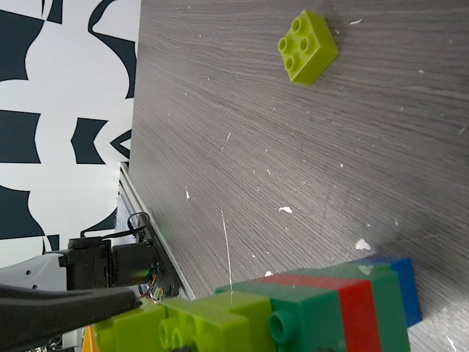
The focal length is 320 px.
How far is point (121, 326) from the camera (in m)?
0.119
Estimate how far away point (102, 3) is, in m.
0.626
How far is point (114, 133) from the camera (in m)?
0.723
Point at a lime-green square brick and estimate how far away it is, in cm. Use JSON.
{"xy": [308, 49], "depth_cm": 20.9}
